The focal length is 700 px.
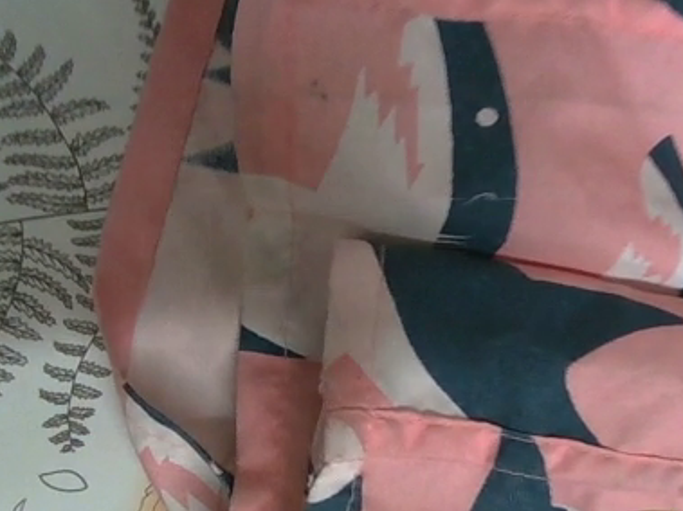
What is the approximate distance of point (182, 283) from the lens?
0.501 ft

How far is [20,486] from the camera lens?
0.151 metres

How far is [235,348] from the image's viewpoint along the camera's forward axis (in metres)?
0.153

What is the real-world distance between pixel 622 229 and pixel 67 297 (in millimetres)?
120

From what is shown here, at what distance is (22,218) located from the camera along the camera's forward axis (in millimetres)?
153

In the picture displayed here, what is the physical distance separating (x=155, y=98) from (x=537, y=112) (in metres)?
0.082

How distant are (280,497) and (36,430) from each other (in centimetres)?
5.3

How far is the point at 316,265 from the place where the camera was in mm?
152

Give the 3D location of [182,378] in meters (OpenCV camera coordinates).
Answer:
(-0.033, 0.026, 0.152)

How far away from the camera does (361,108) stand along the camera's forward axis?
14.7 centimetres

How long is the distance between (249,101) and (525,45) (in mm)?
60

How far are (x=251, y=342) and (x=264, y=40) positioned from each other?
0.062m

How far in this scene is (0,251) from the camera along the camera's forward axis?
0.153 meters

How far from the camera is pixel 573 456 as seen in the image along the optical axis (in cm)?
13.8

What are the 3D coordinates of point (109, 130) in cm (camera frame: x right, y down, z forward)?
(-4.9, -2.6, 15.6)

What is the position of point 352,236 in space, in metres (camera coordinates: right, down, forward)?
(0.003, -0.004, 0.150)

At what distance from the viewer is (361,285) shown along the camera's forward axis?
0.140 metres

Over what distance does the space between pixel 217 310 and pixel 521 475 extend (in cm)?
7.3
